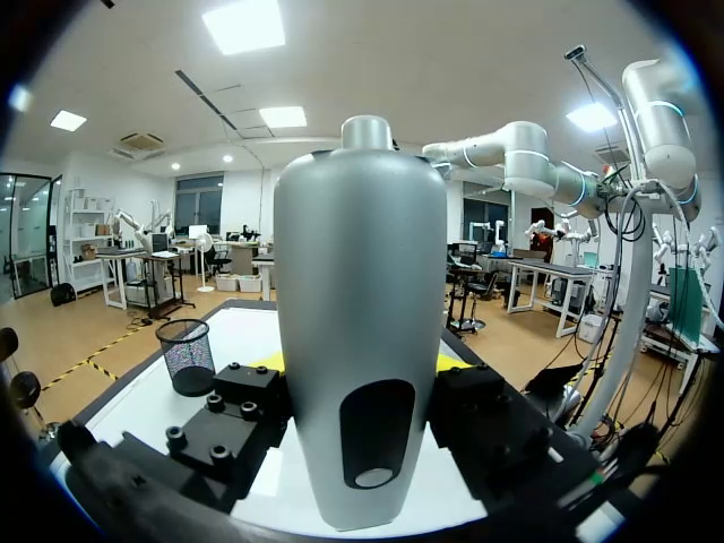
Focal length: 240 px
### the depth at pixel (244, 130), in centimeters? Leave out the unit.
300.6

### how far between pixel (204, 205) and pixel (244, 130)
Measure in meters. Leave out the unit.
2.933

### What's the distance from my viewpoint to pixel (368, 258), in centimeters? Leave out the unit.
6.3

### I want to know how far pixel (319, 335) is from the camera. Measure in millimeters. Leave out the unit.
66

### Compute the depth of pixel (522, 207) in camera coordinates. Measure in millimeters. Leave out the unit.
4930

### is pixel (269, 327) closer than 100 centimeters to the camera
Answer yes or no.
Yes

